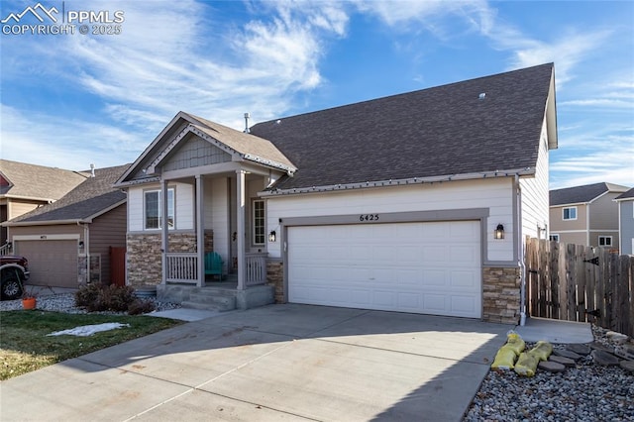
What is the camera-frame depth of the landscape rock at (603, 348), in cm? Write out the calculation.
Edge pixels: (590, 346), (613, 350)
Real size across the view ~ 38.5 cm
Apparent size = sqrt((613 - 590)**2 + (350 - 346)**2) = 23 px
Focal length ~ 390 px
Depth = focal length * real size / apparent size = 390 * 38.5 / 23 = 652.8 cm
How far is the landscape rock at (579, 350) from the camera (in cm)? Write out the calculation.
Edge pixels: (565, 345), (590, 351)
Real size across the view ~ 40.3 cm
Apparent size = sqrt((590 - 565)**2 + (351 - 345)**2) = 26 px
Depth = focal length * real size / apparent size = 390 * 40.3 / 26 = 604.5 cm
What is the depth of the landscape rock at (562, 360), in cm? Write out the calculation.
Edge pixels: (549, 356), (575, 364)
Real size across the view ~ 38.5 cm
Apparent size = sqrt((575 - 549)**2 + (364 - 356)**2) = 27 px
Depth = focal length * real size / apparent size = 390 * 38.5 / 27 = 556.1 cm
